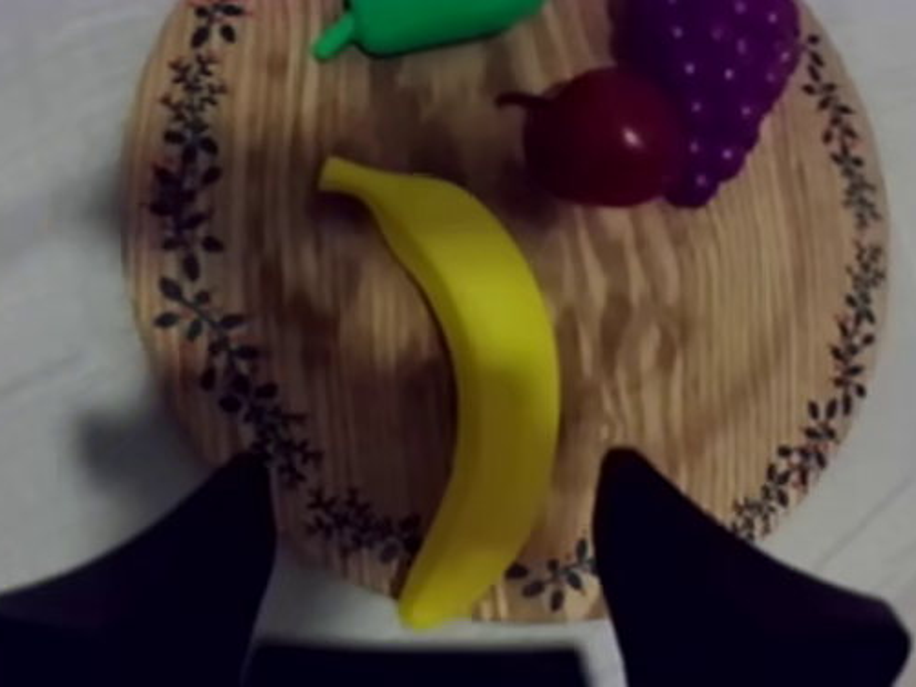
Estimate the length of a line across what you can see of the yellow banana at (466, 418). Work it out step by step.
Real size: about 12.5 cm
Edge pixels: (422, 176), (497, 582)
Apparent size = sqrt((497 - 422)^2 + (582 - 176)^2) = 413 px
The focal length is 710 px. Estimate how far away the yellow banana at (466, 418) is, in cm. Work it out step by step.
Distance = focal length * real size / apparent size = 710 * 12.5 / 413 = 21.5 cm
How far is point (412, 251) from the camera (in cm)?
21.0
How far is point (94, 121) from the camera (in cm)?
20.6
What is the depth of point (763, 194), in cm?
26.4
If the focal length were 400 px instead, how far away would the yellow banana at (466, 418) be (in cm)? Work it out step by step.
Distance = focal length * real size / apparent size = 400 * 12.5 / 413 = 12.1 cm
